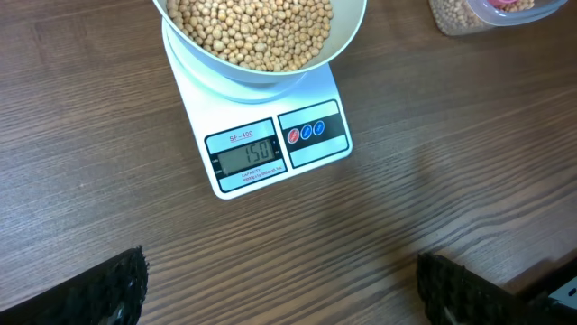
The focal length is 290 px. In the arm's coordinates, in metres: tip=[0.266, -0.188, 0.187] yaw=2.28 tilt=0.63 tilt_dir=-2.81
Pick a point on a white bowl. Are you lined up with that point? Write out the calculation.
White bowl: pixel (231, 72)
Spot straight below the gripper: (235, 221)
Error right in the image ≈ -0.013 m
Error up in the image ≈ 0.114 m
Image right, in the arm's axes = (cos(yaw), sin(yaw)) = (cos(2.28), sin(2.28)) = (-0.651, 0.759)
Image up, in the arm's axes = (-sin(yaw), cos(yaw)) = (-0.759, -0.651)
Move = error right · image right + error up · image up = -0.013 · (-0.651, 0.759) + 0.114 · (-0.759, -0.651) = (-0.078, -0.084) m
Goal = tip + move = (0.266, -0.188) + (-0.078, -0.084) = (0.188, -0.272) m
Length of the move = √((-0.078)² + (-0.084)²) = 0.115 m
Lined up (within 0.02 m)? 0.115 ≥ 0.02, so no
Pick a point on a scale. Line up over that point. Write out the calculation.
Scale: pixel (271, 127)
Spot straight below the gripper: (235, 221)
Error right in the image ≈ 0.031 m
Error up in the image ≈ 0.091 m
Image right, in the arm's axes = (cos(yaw), sin(yaw)) = (cos(2.28), sin(2.28)) = (-0.651, 0.759)
Image up, in the arm's axes = (-sin(yaw), cos(yaw)) = (-0.759, -0.651)
Move = error right · image right + error up · image up = 0.031 · (-0.651, 0.759) + 0.091 · (-0.759, -0.651) = (-0.089, -0.036) m
Goal = tip + move = (0.266, -0.188) + (-0.089, -0.036) = (0.177, -0.224) m
Length of the move = √((-0.089)² + (-0.036)²) = 0.096 m
Lined up to begin with (within 0.02 m)? 0.096 ≥ 0.02, so no
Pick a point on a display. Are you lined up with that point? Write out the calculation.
Display: pixel (253, 153)
Spot straight below the gripper: (235, 221)
Error right in the image ≈ 0.014 m
Error up in the image ≈ 0.064 m
Image right, in the arm's axes = (cos(yaw), sin(yaw)) = (cos(2.28), sin(2.28)) = (-0.651, 0.759)
Image up, in the arm's axes = (-sin(yaw), cos(yaw)) = (-0.759, -0.651)
Move = error right · image right + error up · image up = 0.014 · (-0.651, 0.759) + 0.064 · (-0.759, -0.651) = (-0.058, -0.031) m
Goal = tip + move = (0.266, -0.188) + (-0.058, -0.031) = (0.208, -0.219) m
Length of the move = √((-0.058)² + (-0.031)²) = 0.066 m
Lined up (within 0.02 m)? 0.066 ≥ 0.02, so no
